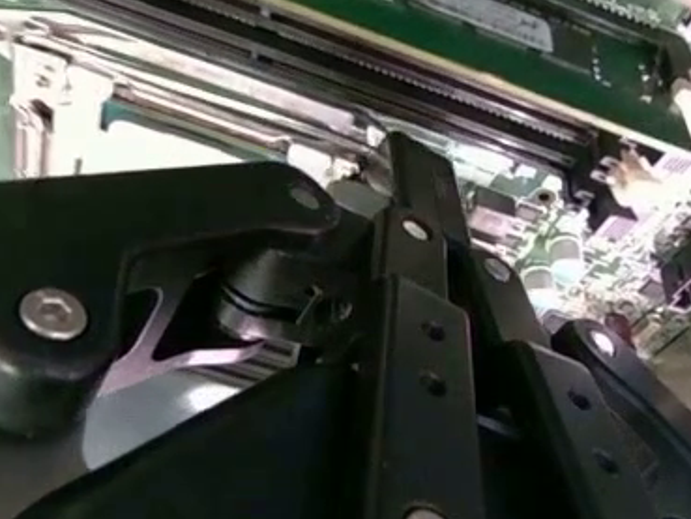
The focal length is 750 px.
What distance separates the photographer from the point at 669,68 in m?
0.13

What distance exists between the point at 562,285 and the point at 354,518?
14.1 cm

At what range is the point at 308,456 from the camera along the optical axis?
78mm

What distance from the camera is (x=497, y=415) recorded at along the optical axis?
9.9 centimetres

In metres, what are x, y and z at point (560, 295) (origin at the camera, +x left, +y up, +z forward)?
(-0.057, -0.009, 0.198)

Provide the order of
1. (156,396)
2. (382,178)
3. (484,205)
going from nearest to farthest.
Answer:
1. (382,178)
2. (484,205)
3. (156,396)

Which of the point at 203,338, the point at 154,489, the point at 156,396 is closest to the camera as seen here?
the point at 154,489

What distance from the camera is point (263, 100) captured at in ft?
0.52

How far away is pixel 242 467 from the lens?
0.239ft

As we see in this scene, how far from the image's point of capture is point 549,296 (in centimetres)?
18.8

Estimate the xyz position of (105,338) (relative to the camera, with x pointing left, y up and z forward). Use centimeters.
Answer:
(2.4, -0.8, 7.6)

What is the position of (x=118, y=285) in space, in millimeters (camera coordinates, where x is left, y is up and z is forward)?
(25, -3, 82)

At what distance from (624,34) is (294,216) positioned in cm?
7.2

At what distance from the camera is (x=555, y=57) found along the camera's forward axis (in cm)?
12.0

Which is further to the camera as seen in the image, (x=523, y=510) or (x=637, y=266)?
(x=637, y=266)

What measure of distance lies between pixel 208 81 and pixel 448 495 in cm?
11.3

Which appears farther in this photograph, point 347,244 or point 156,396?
point 156,396

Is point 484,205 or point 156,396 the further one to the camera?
point 156,396

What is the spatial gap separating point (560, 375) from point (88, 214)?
6.3cm

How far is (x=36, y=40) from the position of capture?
6.01 inches

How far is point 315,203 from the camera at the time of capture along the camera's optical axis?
0.388 ft

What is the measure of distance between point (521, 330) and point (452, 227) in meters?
0.03
